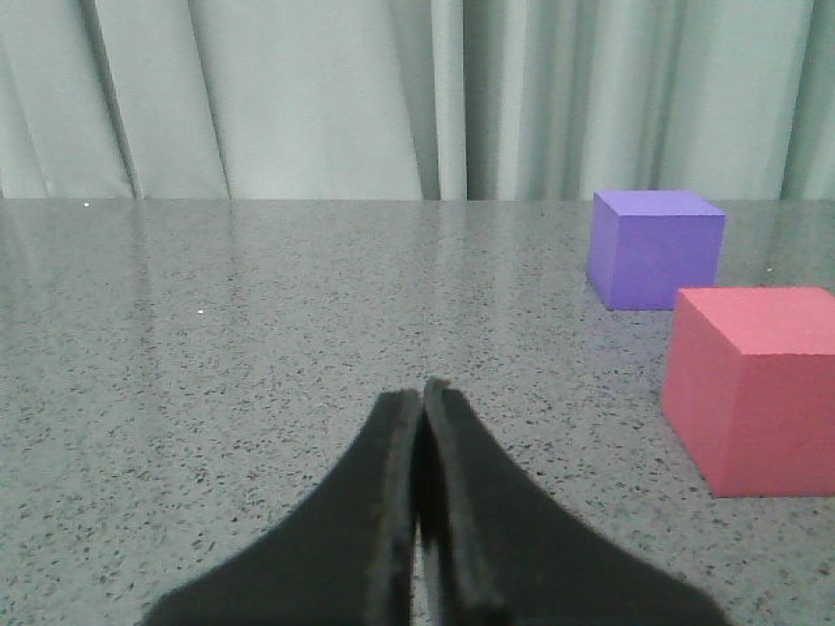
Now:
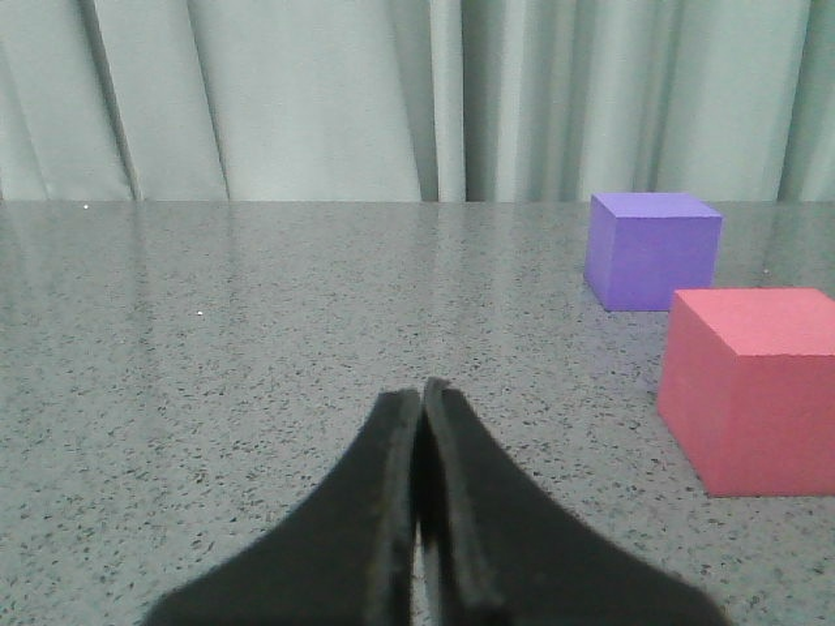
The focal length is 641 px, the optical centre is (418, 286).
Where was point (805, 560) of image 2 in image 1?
[810, 561]
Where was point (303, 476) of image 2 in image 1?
[304, 476]
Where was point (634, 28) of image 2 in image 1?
[637, 25]
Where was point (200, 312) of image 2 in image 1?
[201, 310]
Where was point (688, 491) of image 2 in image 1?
[692, 491]
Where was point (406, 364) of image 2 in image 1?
[408, 363]
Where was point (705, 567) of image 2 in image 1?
[709, 569]
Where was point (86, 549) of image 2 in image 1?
[86, 549]
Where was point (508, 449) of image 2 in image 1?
[510, 449]
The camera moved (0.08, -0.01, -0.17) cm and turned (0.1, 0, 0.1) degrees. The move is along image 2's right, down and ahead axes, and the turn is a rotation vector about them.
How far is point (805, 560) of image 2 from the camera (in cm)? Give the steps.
Same point in image 1: (810, 561)
Lens distortion: small
Corrected for the turn = (810, 561) rotated by (-0.1, 0, -0.1) degrees = (811, 562)
Disparity in x = 811 - 805 = 6 px, too small to triangulate
Depth by eye ≈ 21.0 cm
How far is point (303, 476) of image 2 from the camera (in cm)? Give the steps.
Same point in image 1: (304, 476)
Lens distortion: small
Corrected for the turn = (304, 476) rotated by (-0.1, 0, -0.1) degrees = (304, 477)
Disparity in x = 304 - 303 = 1 px, too small to triangulate
Depth by eye ≈ 25.1 cm
